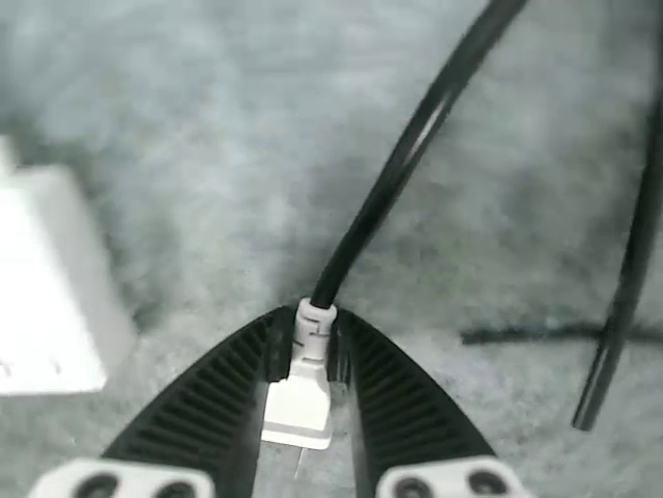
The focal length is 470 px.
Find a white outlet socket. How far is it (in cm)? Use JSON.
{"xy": [47, 291], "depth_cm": 9.4}
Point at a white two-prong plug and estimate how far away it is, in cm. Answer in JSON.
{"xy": [297, 399], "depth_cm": 12.0}
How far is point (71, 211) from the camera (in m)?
0.10
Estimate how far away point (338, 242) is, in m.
0.11
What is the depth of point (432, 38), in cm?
9.1
